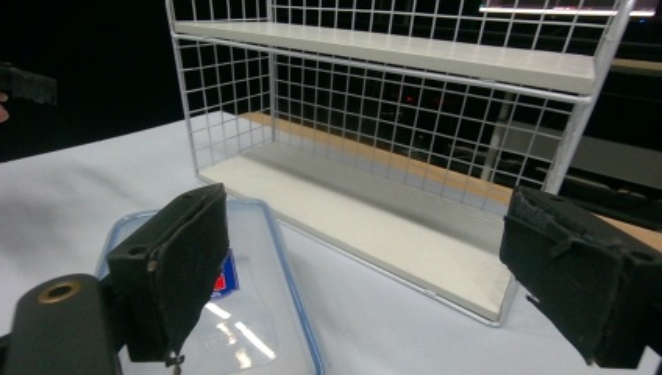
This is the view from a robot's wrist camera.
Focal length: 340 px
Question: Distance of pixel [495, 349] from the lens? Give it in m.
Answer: 0.260

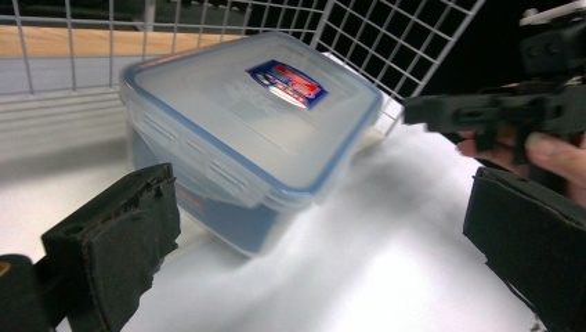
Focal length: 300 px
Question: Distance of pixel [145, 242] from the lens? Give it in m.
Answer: 0.067

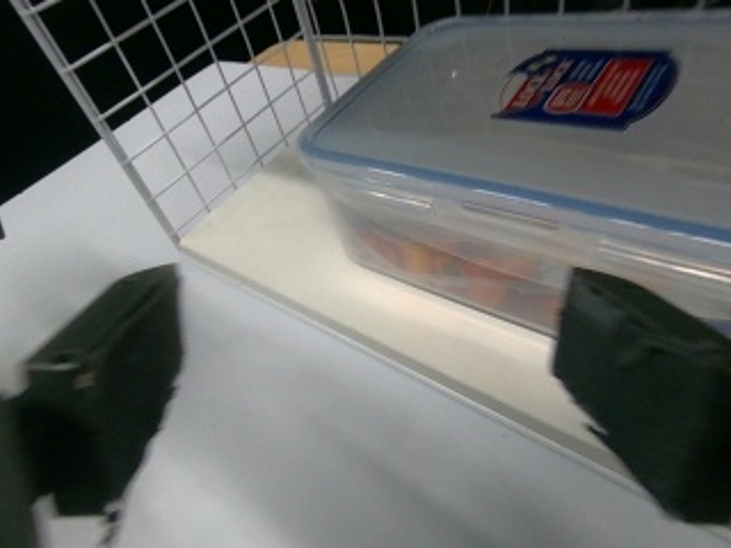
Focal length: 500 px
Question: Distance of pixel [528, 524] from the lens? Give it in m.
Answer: 0.163

